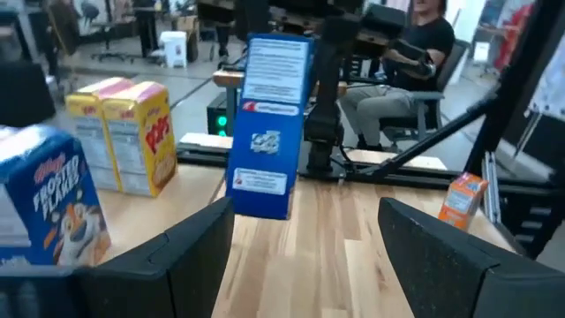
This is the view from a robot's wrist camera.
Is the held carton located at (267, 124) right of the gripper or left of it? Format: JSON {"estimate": "left"}
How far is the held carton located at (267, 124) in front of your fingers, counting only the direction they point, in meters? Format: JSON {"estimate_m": 0.081}
